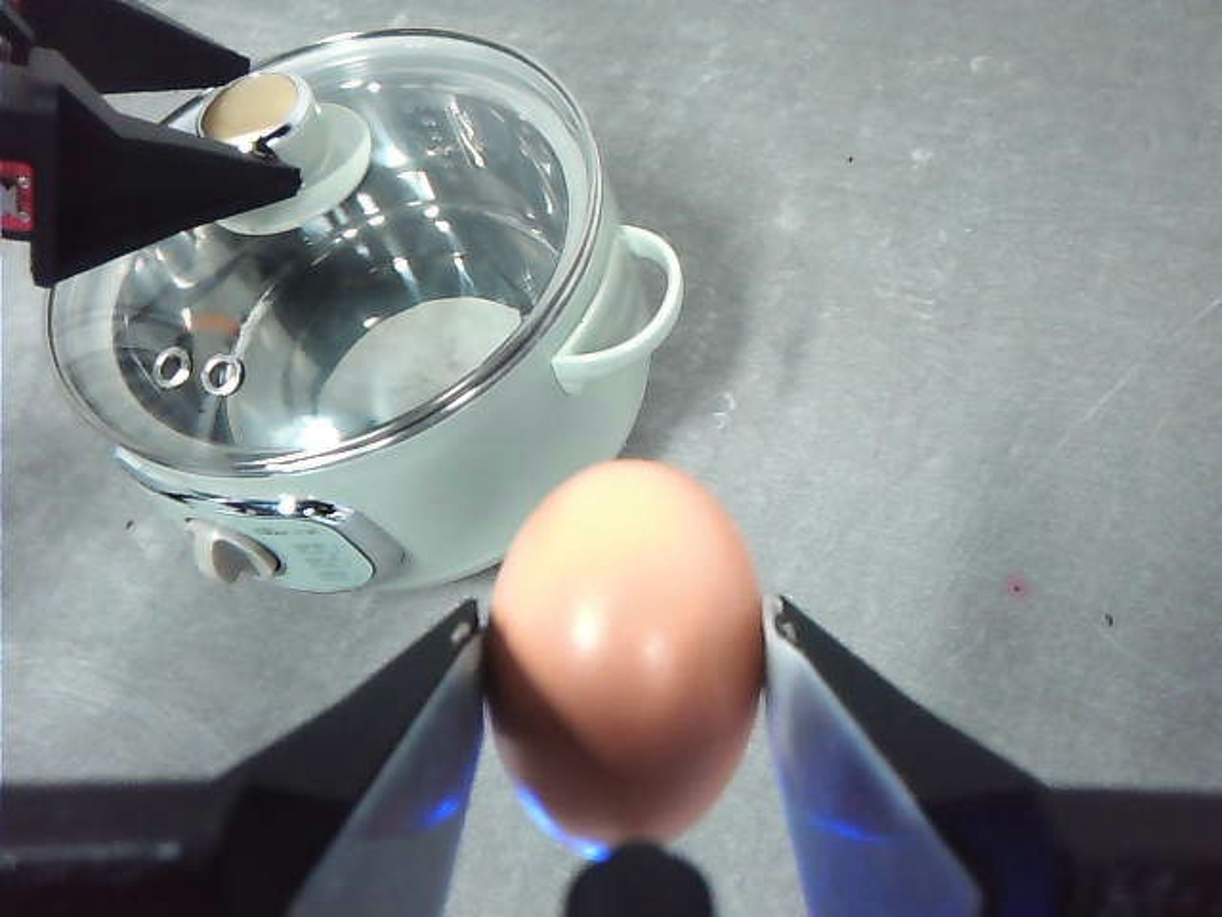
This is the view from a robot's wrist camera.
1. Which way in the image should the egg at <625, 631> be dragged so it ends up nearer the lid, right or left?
Left
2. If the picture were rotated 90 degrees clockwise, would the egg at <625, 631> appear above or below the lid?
Below
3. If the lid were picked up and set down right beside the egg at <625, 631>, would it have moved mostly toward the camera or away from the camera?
Toward the camera
